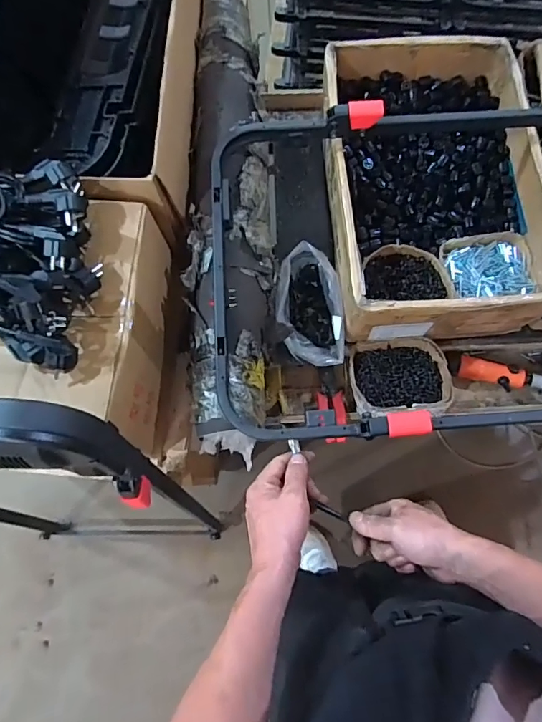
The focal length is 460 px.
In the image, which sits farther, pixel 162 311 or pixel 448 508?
pixel 448 508

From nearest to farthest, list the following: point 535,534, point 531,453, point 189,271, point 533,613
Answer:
point 533,613, point 189,271, point 531,453, point 535,534

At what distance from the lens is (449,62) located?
2.840 ft

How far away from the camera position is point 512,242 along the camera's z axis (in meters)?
0.817

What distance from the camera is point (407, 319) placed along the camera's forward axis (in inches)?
28.32

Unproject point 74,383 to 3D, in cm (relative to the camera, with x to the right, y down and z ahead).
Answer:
(-24.8, 2.6, 60.4)

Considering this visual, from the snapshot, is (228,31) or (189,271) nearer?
(189,271)

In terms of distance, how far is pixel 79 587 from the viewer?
1464 millimetres

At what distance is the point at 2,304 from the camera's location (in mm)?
563

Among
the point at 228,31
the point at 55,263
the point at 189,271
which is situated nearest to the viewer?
the point at 55,263

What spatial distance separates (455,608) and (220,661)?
0.238 metres

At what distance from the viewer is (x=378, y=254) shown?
823mm

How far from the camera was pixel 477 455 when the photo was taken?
1457 millimetres

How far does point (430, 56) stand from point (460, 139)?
172mm

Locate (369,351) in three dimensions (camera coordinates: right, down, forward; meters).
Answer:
(0.180, -0.020, 0.836)

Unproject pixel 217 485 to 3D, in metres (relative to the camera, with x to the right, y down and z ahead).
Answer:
(-0.156, 0.366, 1.428)

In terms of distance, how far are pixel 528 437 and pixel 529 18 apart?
1449 mm

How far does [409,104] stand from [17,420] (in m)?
0.862

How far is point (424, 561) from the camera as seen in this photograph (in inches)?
20.93

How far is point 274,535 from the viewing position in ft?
1.736

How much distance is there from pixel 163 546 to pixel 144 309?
1.037 m

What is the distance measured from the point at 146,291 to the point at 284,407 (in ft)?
1.108

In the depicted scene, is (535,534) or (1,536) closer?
(1,536)
